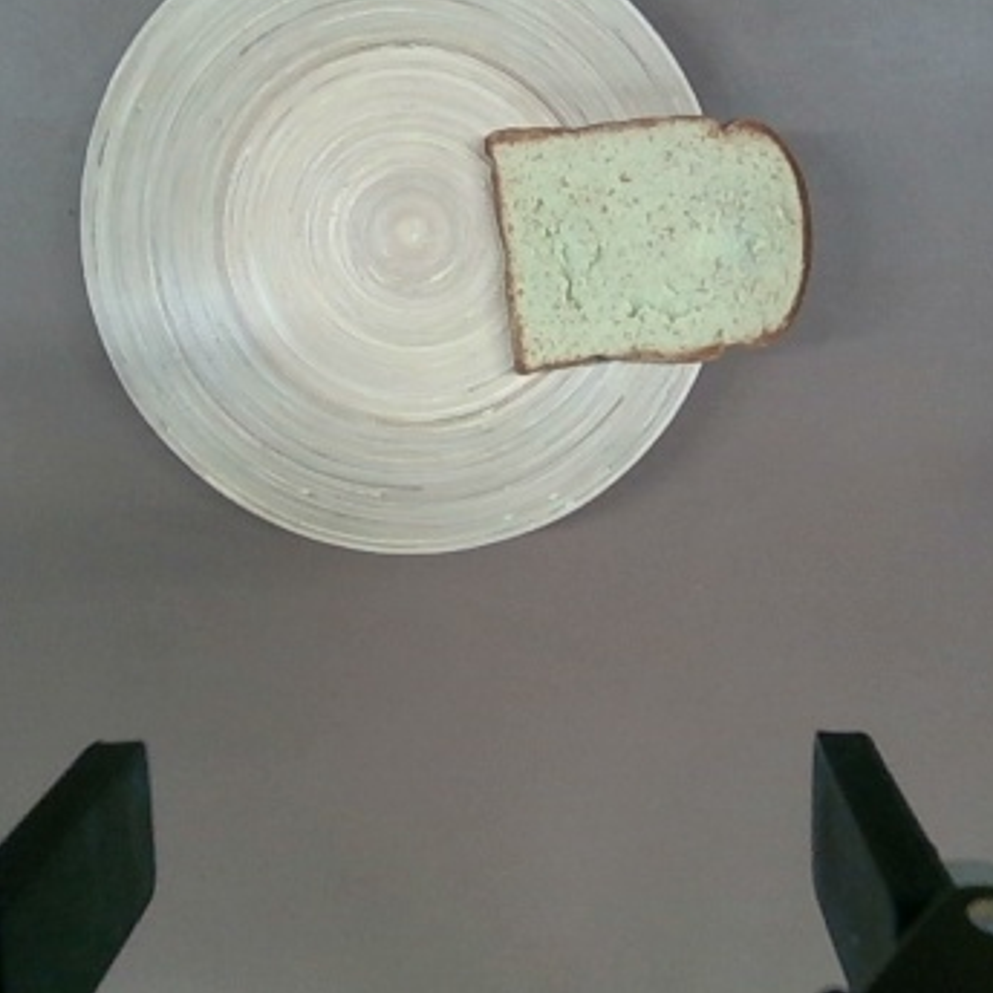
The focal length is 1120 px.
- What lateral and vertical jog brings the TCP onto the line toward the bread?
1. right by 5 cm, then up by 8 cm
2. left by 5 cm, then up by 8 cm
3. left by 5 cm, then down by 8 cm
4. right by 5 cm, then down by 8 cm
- 1
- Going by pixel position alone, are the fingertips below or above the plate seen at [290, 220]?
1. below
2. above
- 1
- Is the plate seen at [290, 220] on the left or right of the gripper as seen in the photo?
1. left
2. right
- 1
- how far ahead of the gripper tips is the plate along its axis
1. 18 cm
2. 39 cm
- 2
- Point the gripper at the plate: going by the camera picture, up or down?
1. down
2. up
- 2
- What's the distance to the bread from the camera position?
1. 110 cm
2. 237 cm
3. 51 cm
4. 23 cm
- 3
